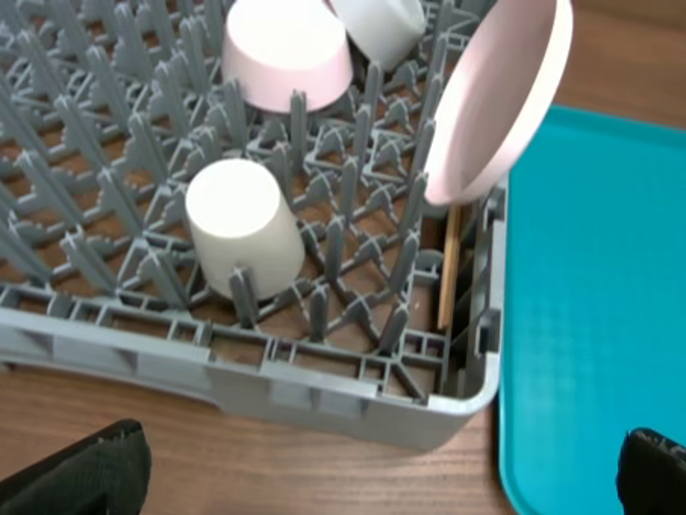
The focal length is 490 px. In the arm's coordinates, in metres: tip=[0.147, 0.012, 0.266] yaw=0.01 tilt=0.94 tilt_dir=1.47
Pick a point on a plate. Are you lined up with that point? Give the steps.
Plate: at (497, 99)
Spot straight below the gripper: (322, 505)
Offset right in the picture ≈ 0.117 m
Offset up in the picture ≈ 0.297 m
Picture right, in the arm's axes = (cos(yaw), sin(yaw)) = (cos(0.01), sin(0.01)) = (1.000, 0.010)
Picture up, in the arm's axes = (-sin(yaw), cos(yaw)) = (-0.010, 1.000)
Move = offset right × picture right + offset up × picture up = 0.117 × (1.000, 0.010) + 0.297 × (-0.010, 1.000) = (0.114, 0.298) m
Goal = tip + move = (0.147, 0.012) + (0.114, 0.298) = (0.261, 0.310) m
Length of the move = √(0.114² + 0.298²) = 0.319 m
Lined up (within 0.02 m)? 0.319 ≥ 0.02, so no
